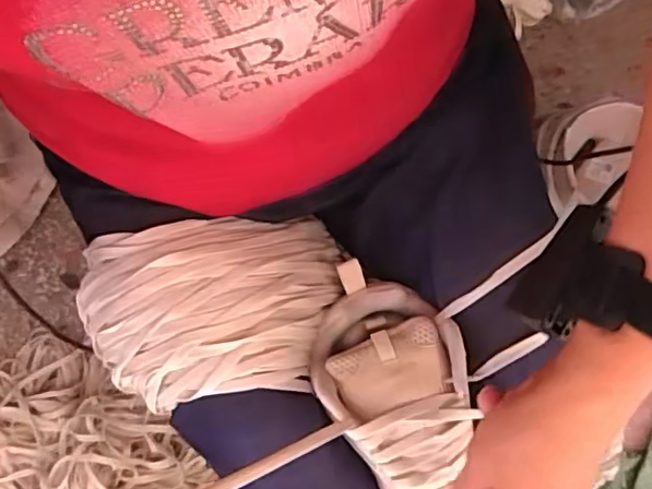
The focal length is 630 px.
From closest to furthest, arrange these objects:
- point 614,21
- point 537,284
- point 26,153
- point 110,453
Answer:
1. point 537,284
2. point 110,453
3. point 26,153
4. point 614,21

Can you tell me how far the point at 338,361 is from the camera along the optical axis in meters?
0.430

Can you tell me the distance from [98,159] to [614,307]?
298mm

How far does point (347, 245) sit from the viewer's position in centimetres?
49.9

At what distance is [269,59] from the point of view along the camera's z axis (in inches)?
9.77

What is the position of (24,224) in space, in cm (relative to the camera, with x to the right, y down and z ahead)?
(-43.2, -2.9, 90.3)

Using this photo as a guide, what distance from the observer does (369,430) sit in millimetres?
408

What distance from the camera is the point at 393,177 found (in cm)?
46.3

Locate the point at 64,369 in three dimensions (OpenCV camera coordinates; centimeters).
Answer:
(-35.2, 16.8, 84.9)

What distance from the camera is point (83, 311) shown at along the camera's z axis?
44.7 cm

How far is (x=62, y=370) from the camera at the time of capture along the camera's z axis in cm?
85.0

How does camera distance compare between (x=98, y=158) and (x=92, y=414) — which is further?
(x=92, y=414)

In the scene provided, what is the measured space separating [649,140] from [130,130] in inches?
10.17

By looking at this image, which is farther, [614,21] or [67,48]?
[614,21]

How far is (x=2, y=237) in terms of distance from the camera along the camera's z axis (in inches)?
34.51

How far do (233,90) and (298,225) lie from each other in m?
0.209

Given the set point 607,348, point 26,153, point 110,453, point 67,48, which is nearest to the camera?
point 67,48

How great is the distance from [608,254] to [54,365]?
77.4 cm

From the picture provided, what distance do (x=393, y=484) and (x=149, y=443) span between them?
1.559 feet

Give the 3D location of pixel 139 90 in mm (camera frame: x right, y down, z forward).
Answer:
(-70, -58, 237)

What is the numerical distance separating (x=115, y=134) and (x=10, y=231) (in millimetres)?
630

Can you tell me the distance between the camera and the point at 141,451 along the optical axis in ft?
2.626

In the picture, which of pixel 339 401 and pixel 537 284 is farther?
pixel 339 401
